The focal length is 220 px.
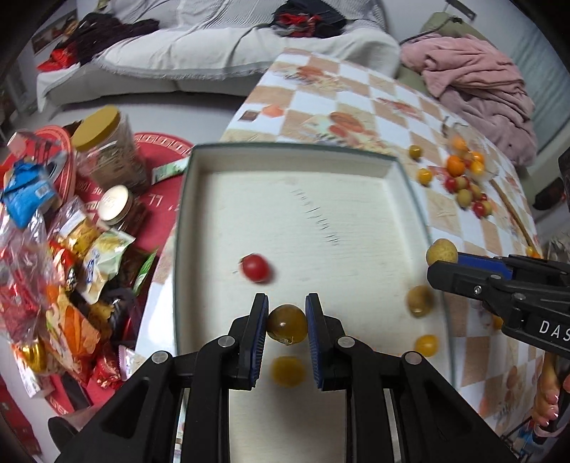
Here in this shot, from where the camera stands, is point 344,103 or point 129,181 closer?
point 344,103

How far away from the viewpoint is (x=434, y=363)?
0.491 feet

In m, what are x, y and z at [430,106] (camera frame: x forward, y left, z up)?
(0.360, -0.336, 0.321)

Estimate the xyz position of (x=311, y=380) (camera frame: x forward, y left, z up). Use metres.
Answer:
(0.140, -0.018, -0.102)

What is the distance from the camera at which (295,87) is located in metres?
0.288

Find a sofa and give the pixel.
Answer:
(214, 46)

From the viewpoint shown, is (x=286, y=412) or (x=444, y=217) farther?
(x=444, y=217)

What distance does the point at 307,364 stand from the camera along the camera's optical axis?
0.144 m

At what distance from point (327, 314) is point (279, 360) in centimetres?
5.2

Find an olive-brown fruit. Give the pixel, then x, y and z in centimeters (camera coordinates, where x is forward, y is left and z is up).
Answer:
(287,323), at (10.9, 0.0, -4.2)

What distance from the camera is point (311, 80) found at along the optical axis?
30.8 cm

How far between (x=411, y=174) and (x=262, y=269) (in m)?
0.236

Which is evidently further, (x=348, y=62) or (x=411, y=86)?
(x=411, y=86)

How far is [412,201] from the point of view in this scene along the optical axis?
0.193 m

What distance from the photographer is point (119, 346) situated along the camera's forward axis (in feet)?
0.752

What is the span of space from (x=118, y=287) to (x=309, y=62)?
0.538 m

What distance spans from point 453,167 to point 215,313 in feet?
1.224

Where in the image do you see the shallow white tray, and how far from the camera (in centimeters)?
(285, 159), 19.8 centimeters

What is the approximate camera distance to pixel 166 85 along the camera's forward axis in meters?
0.803

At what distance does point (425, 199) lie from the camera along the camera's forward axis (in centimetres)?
23.7
